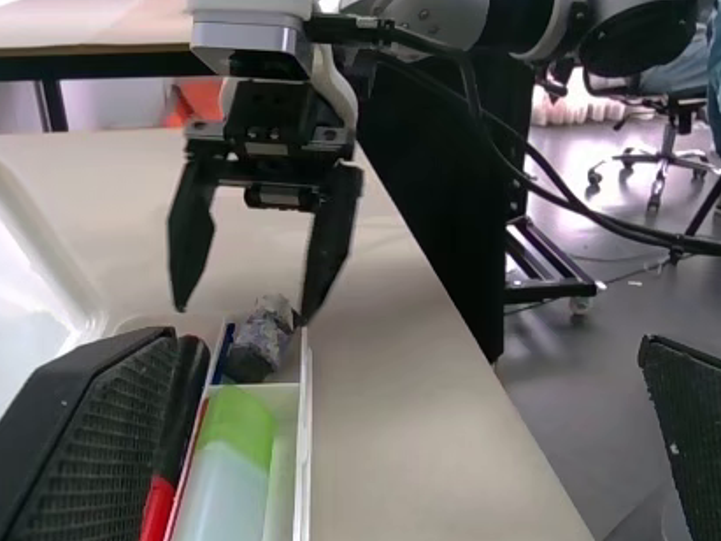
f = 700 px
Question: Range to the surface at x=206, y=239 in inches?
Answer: 12.6

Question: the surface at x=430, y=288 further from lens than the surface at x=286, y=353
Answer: yep

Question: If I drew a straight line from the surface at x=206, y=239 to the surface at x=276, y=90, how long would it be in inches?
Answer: 2.9

